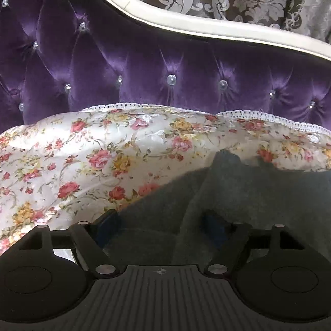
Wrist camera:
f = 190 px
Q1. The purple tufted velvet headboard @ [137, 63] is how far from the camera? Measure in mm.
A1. 285

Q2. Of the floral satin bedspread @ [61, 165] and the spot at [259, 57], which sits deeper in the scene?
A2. spot at [259, 57]

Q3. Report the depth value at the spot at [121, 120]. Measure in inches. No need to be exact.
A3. 9

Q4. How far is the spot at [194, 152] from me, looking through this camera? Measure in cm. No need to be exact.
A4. 21

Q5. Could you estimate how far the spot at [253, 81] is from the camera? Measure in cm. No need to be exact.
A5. 28

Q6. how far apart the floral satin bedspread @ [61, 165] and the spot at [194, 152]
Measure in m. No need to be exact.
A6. 0.16

